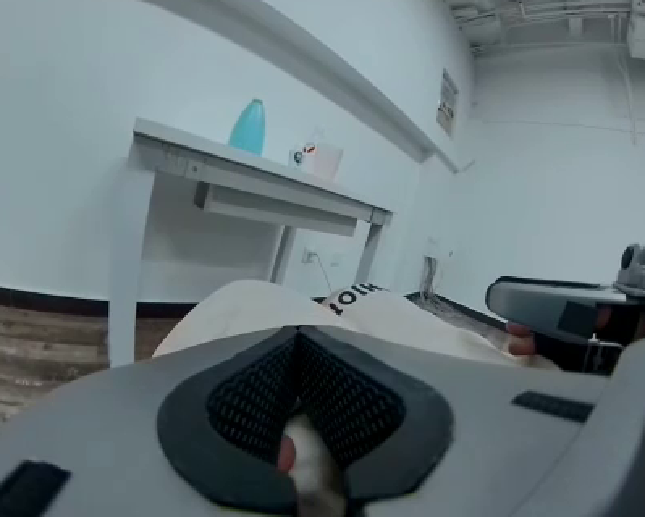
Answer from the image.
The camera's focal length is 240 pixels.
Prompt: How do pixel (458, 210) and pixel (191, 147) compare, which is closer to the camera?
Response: Pixel (191, 147)

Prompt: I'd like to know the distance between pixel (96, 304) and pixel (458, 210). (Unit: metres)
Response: 2.89 meters

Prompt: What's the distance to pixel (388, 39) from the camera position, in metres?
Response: 1.12 meters

